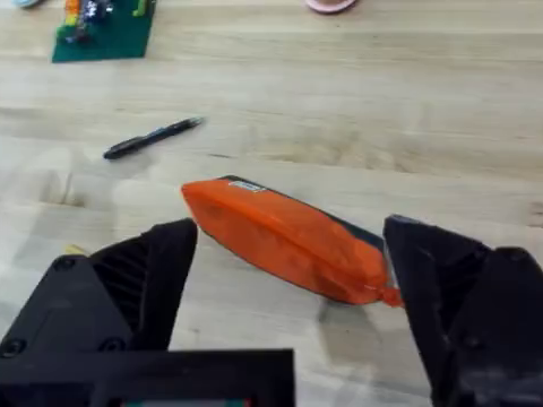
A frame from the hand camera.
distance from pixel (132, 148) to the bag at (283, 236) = 28.5 centimetres
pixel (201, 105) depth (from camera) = 55.4 centimetres
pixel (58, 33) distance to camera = 62.9 centimetres
